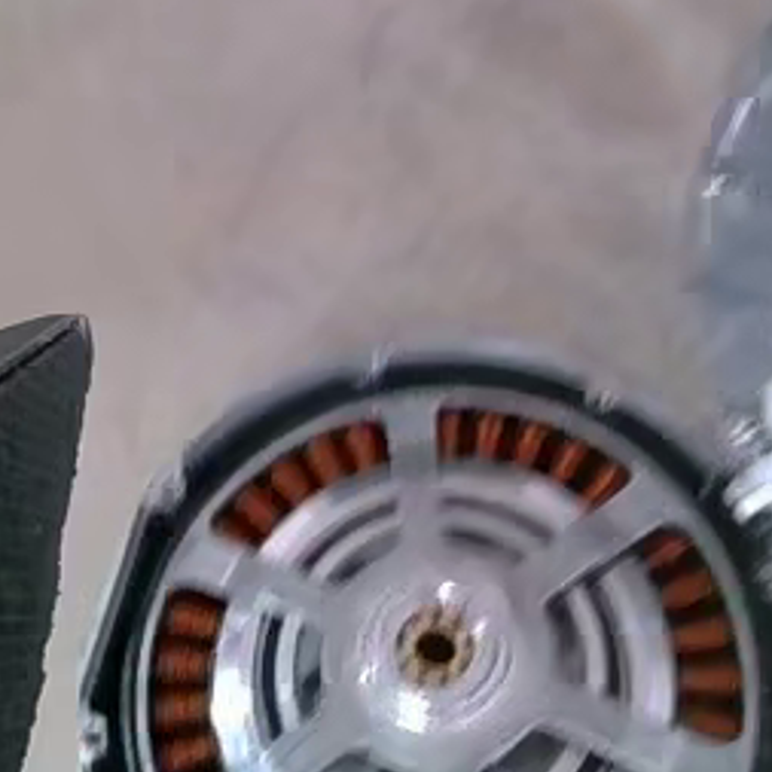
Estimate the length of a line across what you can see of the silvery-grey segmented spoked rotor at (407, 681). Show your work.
Real size: about 8.1 cm
Edges: (135, 681), (758, 681)
Apparent size = 758 - 135 = 623 px
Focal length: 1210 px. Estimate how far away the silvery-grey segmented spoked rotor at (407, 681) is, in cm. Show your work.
Distance from the camera = focal length * real size / apparent size = 1210 * 8.1 / 623 = 15.7 cm
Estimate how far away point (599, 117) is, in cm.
23.3
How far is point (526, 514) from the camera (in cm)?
16.9
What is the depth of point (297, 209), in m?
0.228
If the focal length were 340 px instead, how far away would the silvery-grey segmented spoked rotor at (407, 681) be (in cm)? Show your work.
Distance from the camera = focal length * real size / apparent size = 340 * 8.1 / 623 = 4.4 cm
